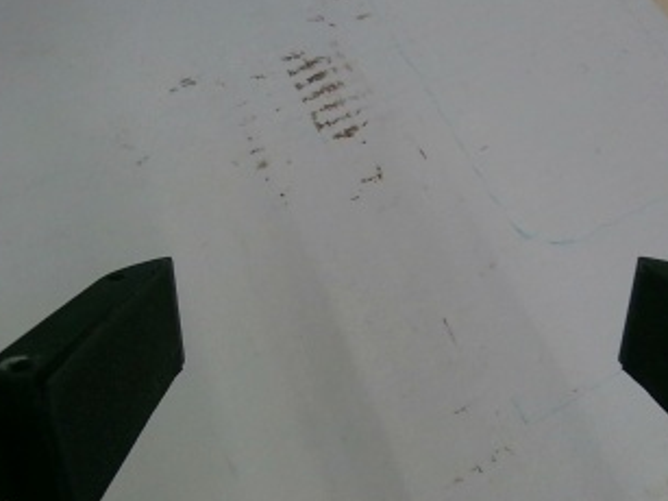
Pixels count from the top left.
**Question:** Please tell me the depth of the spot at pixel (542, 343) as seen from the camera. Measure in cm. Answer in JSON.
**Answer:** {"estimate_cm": 24.6}

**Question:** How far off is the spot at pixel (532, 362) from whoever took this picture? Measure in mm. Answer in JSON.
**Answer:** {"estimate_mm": 242}

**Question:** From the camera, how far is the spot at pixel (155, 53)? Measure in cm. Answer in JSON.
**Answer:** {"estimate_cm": 30.0}

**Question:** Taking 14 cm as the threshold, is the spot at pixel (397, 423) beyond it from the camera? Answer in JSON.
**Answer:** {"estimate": true}

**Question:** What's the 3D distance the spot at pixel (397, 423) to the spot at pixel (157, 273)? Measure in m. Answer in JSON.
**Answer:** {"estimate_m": 0.175}

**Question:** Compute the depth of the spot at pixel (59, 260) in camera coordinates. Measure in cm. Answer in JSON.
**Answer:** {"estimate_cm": 25.2}

